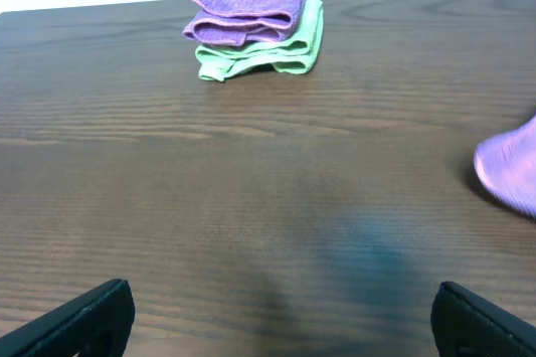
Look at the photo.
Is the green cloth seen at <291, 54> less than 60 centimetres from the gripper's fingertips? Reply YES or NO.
YES

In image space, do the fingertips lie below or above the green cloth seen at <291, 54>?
below

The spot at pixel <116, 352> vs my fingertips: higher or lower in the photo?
lower

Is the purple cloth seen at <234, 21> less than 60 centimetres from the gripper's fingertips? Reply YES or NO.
YES

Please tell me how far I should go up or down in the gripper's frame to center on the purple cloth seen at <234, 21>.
up by 7.3 centimetres

